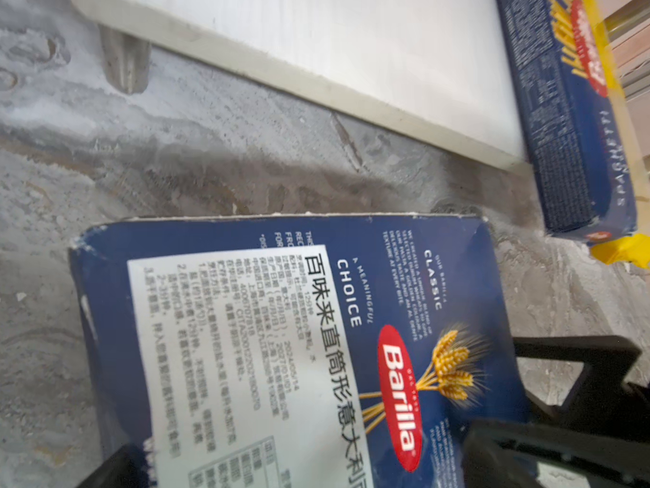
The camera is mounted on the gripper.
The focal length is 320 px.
<question>How do I get my jaws over to the box at (x=303, y=373)? Need all three directions. In meters, please.</question>
<answer>0.001 metres left / 0.015 metres up / 0.014 metres forward</answer>
